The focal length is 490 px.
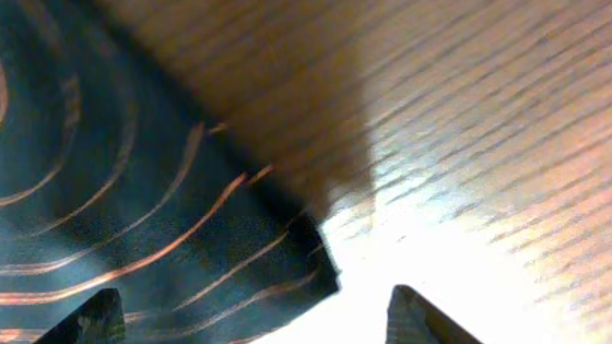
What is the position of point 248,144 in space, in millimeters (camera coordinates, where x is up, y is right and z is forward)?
(5, -11, 95)

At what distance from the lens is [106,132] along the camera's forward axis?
9.1 cm

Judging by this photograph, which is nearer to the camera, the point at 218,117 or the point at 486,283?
the point at 218,117

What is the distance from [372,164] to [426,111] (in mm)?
15

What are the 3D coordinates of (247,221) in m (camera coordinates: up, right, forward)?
(-0.010, -0.013, 0.103)

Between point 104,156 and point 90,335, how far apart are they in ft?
0.113

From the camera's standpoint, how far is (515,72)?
0.311ft

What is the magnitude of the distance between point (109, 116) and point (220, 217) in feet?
0.100

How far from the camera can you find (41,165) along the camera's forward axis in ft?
0.303

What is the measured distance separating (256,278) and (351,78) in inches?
1.92

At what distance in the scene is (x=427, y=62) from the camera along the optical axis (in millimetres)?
92

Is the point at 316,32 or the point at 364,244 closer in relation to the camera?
the point at 316,32

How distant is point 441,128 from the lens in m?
0.098

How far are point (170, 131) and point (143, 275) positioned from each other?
3.5 cm

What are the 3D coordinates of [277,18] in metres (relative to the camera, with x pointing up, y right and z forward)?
(0.027, -0.005, 0.085)

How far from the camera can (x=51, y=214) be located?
0.319 feet

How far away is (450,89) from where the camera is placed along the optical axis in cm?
9.5

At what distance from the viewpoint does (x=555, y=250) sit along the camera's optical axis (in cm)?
11.4

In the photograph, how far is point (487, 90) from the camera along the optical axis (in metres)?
0.096

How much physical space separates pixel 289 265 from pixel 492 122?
0.051 metres
